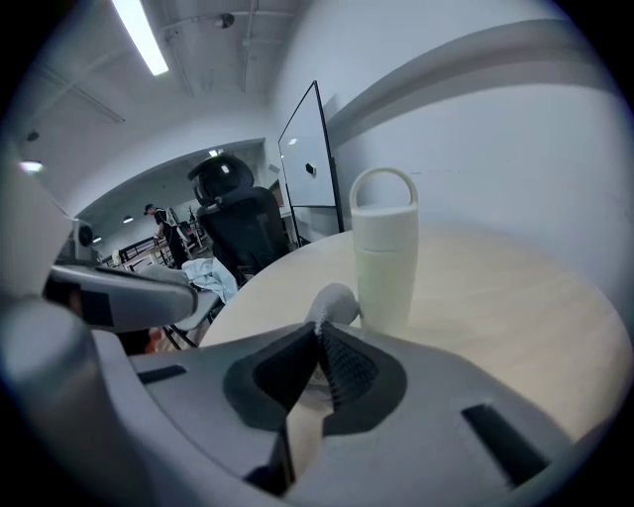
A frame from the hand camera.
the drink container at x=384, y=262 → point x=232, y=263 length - 0.843 metres.
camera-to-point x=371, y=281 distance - 0.128 metres.
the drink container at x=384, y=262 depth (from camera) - 0.116 metres.
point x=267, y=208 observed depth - 0.484 metres.
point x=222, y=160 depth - 0.425 metres.
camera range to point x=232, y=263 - 0.764 metres.
